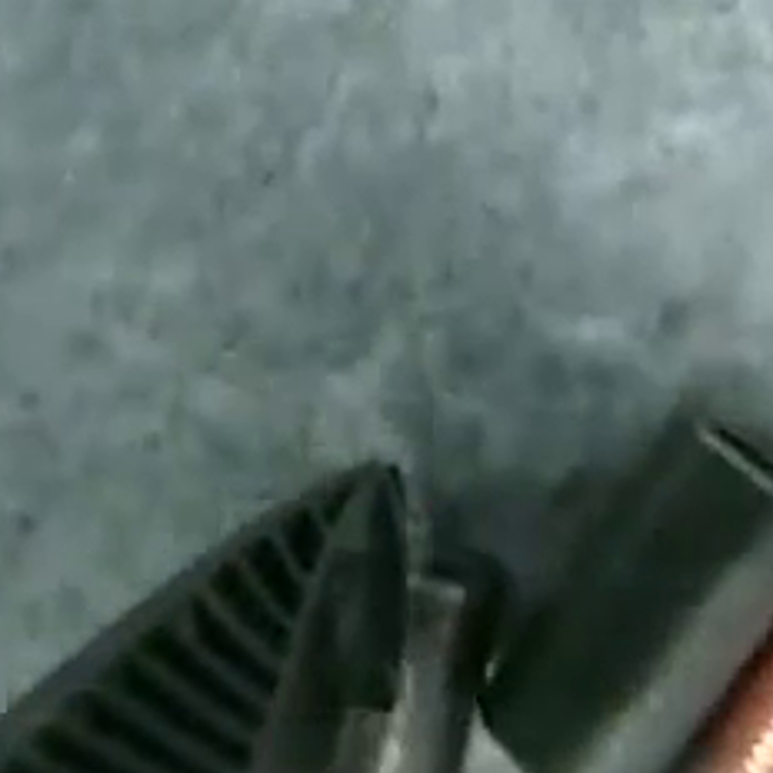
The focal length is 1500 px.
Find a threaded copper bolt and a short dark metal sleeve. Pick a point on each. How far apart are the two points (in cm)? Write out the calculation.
Threaded copper bolt: at (741, 768), depth: about 13.3 cm
Short dark metal sleeve: at (641, 614), depth: about 13.0 cm
Offset in the image plane: about 1.7 cm
Depth offset = 13.3 - 13.0 = 0.3 cm
Total distance = sqrt(offset in the image plane^2 + depth offset^2) = sqrt(1.7^2 + 0.3^2) = 1.7 cm
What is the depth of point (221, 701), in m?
0.098
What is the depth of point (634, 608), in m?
0.130
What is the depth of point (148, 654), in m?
0.099
